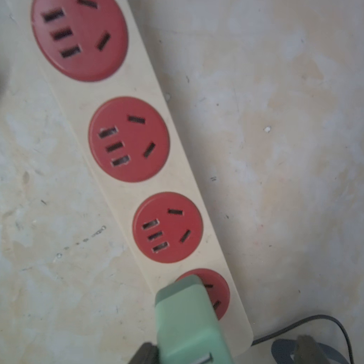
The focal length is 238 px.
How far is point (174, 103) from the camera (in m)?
0.14
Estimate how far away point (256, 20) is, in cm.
13.9
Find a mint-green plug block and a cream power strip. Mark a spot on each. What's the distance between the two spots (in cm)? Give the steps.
Mint-green plug block: pixel (191, 330), depth ~ 9.4 cm
Cream power strip: pixel (103, 87), depth ~ 10.7 cm
Offset in the image plane ~ 10.4 cm
Depth offset = 10.7 - 9.4 = 1.3 cm
Straight-line distance = sqrt(offset in the image plane**2 + depth offset**2) = sqrt(10.4**2 + 1.3**2) = 10.5 cm
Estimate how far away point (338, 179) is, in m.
0.17
